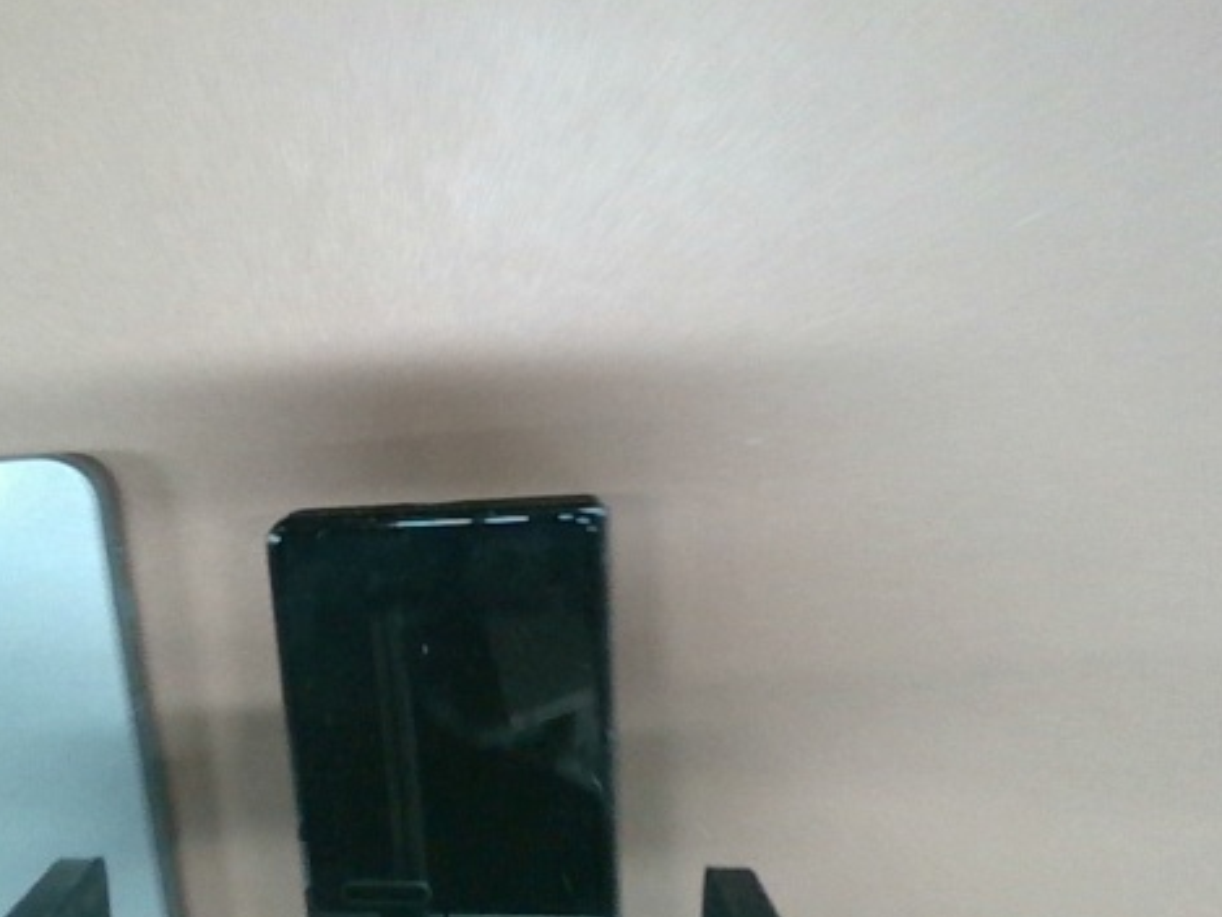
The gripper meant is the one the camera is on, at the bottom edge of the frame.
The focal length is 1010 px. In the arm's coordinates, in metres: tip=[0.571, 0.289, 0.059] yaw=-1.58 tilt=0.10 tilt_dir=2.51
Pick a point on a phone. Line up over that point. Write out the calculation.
Phone: at (452, 806)
Where the gripper would land: (443, 758)
Offset right in the image ≈ 0.002 m
Offset up in the image ≈ -0.011 m
Image right, in the arm's axes = (cos(yaw), sin(yaw)) = (cos(-1.58), sin(-1.58)) = (-0.009, -1.000)
Image up, in the arm's axes = (-sin(yaw), cos(yaw)) = (1.000, -0.009)
Move = offset right × image right + offset up × image up = 0.002 × (-0.009, -1.000) + (-0.011) × (1.000, -0.009) = (-0.011, -0.002) m
Target = tip + move = (0.571, 0.289) + (-0.011, -0.002) = (0.560, 0.287) m
Distance to move = √((-0.011)² + (-0.002)²) = 0.011 m
Already lined up (within 0.02 m)? 0.011 < 0.02, so yes
